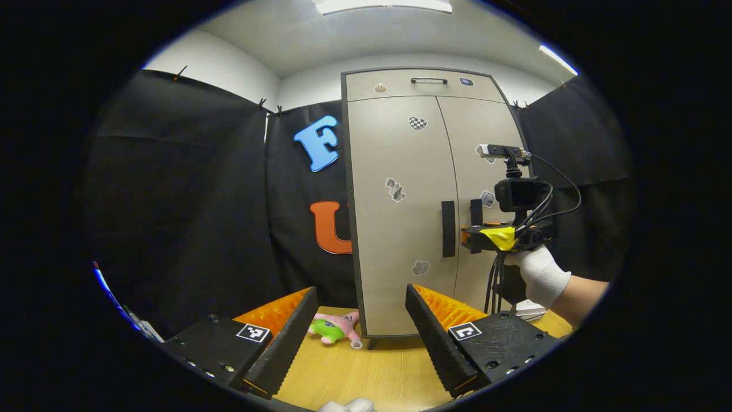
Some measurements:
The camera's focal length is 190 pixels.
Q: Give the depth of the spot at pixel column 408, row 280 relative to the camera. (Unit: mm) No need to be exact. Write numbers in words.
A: Four hundred forty-three millimetres
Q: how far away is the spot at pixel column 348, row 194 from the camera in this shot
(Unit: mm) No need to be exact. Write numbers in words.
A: Four hundred fifty millimetres
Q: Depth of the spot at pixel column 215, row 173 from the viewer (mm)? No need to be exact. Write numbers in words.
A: Six hundred thirty-six millimetres
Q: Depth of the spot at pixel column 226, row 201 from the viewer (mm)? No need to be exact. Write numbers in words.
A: Six hundred ninety-four millimetres
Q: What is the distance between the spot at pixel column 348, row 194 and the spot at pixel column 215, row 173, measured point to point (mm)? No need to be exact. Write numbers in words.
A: Six hundred ninety-five millimetres
